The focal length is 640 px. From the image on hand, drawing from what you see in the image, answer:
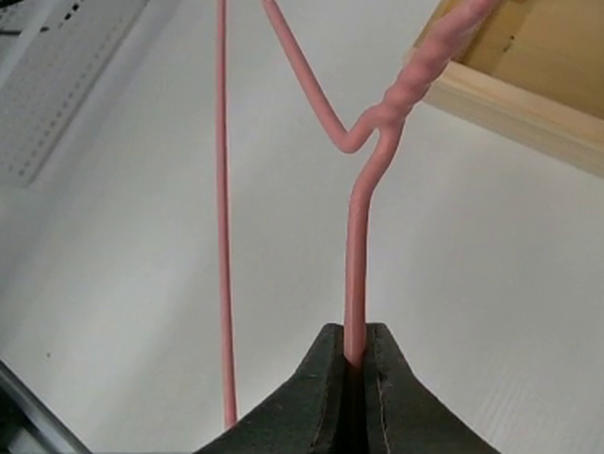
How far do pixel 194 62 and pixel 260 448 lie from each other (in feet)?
1.767

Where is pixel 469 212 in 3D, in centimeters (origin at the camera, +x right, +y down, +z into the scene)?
(11.5, -1.0, 42.8)

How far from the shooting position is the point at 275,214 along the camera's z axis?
495 mm

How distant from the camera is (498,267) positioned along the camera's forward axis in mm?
408

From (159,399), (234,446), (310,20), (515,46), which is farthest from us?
(310,20)

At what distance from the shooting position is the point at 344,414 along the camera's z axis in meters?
0.091

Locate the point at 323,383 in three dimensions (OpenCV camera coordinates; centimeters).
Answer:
(0.4, 2.6, 10.3)

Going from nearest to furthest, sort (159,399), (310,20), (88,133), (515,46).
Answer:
1. (515,46)
2. (159,399)
3. (310,20)
4. (88,133)

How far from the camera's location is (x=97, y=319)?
0.538 metres

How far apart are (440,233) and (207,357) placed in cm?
19.7

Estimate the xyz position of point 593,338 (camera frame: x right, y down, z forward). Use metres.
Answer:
(0.179, 0.068, 0.369)

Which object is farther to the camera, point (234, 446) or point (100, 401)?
point (100, 401)

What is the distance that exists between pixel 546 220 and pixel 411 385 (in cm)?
33.4

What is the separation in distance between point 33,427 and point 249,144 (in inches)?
11.34

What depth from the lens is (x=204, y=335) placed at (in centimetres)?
48.9

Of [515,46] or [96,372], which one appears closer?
[515,46]

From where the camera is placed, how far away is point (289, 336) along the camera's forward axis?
45.8 centimetres

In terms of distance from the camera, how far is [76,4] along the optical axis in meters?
0.537

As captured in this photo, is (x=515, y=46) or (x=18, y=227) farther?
(x=18, y=227)

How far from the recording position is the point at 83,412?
0.515 metres

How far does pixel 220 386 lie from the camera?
47.0 centimetres

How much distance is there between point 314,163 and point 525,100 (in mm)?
172

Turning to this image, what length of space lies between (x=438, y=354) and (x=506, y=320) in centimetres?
5.0
